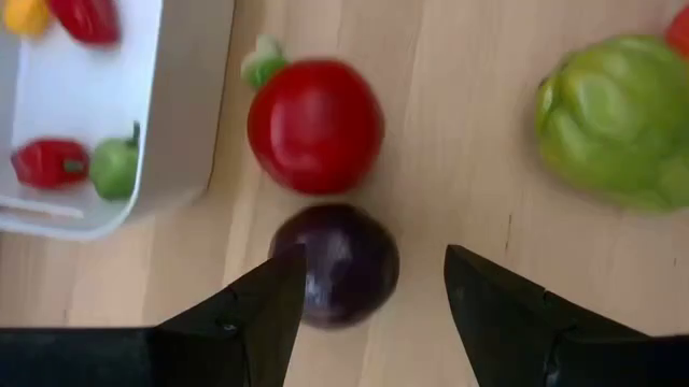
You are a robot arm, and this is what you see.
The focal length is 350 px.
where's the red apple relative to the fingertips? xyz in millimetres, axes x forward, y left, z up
(45, 25, 50)
